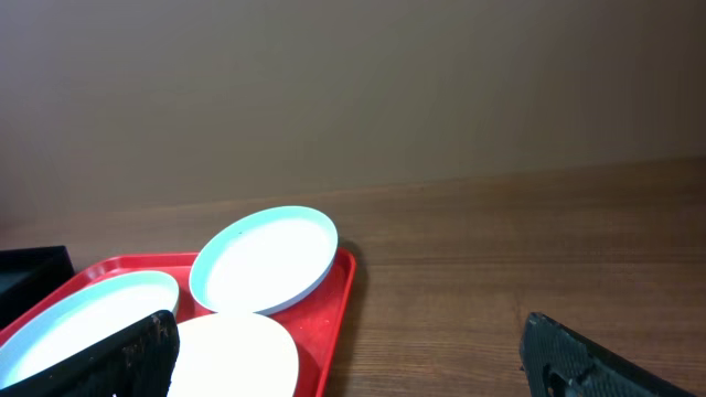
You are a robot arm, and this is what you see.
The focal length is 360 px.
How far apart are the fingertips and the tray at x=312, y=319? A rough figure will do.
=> Close to 283 mm.
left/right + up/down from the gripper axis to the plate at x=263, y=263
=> Shift 113 mm to the left and 195 mm down.
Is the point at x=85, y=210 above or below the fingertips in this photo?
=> In the photo, the point at x=85, y=210 is above the fingertips.
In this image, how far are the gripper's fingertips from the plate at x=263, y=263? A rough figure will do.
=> About 382 mm from the plate at x=263, y=263.
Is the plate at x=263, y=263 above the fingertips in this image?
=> Yes.
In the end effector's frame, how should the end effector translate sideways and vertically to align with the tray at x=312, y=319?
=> In the end effector's frame, pointing the fingers straight at the tray at x=312, y=319 calls for a shift of 39 mm to the left and 191 mm down.
